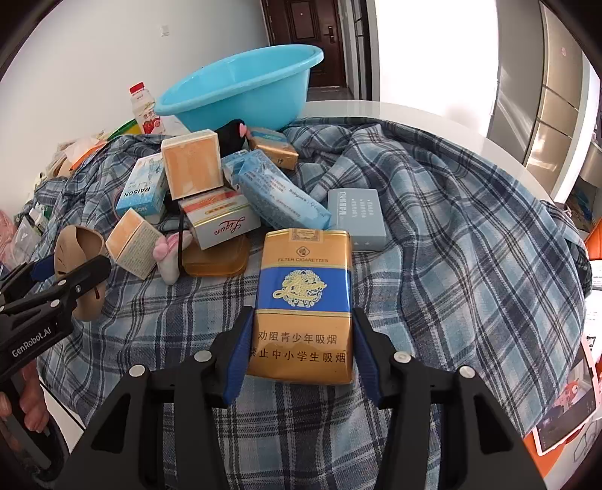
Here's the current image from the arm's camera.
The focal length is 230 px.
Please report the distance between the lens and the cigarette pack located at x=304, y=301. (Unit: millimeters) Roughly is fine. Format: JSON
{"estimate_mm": 113}
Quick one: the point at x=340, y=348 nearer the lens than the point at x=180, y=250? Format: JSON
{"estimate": true}
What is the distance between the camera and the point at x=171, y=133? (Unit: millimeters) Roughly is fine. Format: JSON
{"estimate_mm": 520}
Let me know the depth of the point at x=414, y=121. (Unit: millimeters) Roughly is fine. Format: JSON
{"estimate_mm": 370}
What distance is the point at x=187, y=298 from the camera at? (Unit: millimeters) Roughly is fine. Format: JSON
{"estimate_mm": 174}
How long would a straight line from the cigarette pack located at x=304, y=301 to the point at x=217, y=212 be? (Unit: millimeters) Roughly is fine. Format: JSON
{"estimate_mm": 106}
